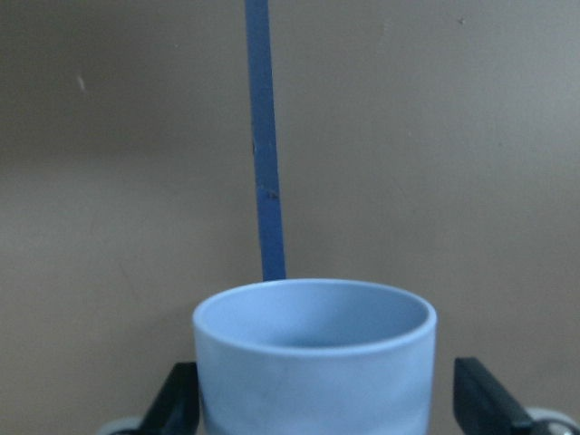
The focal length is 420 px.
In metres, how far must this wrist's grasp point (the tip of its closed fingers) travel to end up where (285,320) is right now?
0.024

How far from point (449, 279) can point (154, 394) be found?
0.136 metres

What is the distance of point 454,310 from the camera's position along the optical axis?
18.8cm

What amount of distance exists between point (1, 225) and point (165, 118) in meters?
0.078

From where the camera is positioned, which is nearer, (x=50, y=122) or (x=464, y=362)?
(x=464, y=362)

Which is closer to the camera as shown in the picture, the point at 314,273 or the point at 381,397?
the point at 381,397

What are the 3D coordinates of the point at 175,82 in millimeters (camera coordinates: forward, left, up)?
(176, 48, 57)

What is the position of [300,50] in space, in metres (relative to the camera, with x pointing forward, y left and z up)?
(0.181, -0.004, 0.073)

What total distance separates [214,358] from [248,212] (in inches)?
2.76

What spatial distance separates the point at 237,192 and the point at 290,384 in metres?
0.090

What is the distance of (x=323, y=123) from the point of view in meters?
0.182

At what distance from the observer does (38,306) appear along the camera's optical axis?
0.556ft

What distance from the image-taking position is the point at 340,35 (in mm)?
183

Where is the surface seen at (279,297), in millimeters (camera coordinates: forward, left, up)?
(172, 5, -32)

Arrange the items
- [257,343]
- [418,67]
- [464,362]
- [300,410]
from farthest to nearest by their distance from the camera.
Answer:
1. [418,67]
2. [257,343]
3. [464,362]
4. [300,410]

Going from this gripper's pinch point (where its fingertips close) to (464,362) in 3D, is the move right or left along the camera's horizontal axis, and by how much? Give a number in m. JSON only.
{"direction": "right", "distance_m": 0.045}

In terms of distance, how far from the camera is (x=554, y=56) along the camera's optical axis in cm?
19.4

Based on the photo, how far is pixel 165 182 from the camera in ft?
0.575

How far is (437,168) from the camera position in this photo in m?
0.187

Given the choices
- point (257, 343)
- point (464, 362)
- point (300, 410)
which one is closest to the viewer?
point (300, 410)

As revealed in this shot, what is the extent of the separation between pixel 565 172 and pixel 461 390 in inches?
4.65

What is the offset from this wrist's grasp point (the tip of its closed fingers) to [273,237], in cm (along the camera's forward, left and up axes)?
(1.9, 2.0, 5.0)

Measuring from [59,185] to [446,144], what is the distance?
0.166 m

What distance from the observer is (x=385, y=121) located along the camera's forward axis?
185mm

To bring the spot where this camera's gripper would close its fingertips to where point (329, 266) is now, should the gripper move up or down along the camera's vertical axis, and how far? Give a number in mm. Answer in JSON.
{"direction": "up", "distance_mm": 37}

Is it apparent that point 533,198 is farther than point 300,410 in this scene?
Yes

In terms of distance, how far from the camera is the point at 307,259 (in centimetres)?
18.1
